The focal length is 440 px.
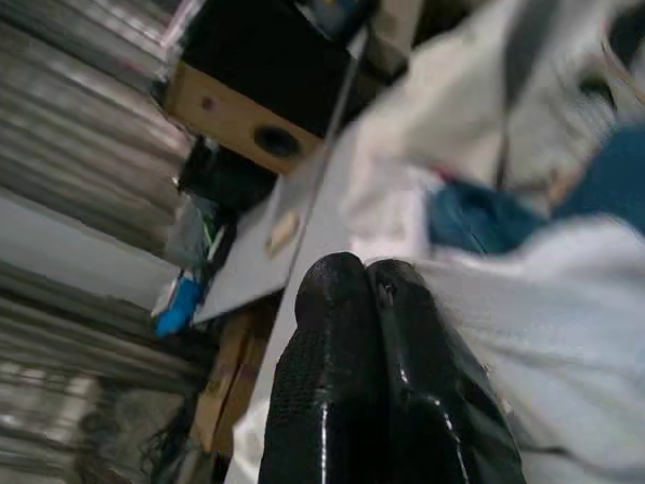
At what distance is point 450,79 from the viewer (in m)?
0.323

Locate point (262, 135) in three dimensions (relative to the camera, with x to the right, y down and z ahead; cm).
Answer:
(-13.3, -23.2, 96.6)

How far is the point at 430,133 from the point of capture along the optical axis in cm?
34.7

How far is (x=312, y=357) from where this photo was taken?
0.064 meters

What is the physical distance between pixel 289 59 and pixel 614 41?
753 mm

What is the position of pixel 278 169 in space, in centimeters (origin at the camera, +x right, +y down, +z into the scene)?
(-10.8, -17.5, 107.1)

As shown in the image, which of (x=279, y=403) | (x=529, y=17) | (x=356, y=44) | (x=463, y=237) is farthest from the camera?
(x=356, y=44)

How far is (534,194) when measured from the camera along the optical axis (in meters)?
0.312

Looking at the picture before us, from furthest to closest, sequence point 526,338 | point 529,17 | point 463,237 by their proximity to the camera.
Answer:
point 529,17, point 463,237, point 526,338

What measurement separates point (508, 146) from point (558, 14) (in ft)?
0.317

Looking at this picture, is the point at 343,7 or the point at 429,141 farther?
the point at 343,7

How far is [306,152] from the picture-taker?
3.177ft

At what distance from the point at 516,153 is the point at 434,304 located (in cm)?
27.6

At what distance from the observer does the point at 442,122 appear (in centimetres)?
33.8

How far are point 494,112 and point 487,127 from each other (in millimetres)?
12

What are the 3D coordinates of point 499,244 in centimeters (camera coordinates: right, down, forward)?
(7.8, 0.1, 19.2)

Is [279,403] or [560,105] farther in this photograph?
[560,105]

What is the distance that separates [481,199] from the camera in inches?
8.55

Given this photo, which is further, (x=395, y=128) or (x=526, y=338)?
(x=395, y=128)

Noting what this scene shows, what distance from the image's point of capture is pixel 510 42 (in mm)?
300

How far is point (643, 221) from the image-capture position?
8.14 inches

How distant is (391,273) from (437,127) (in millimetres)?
284

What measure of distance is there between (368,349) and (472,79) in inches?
11.62
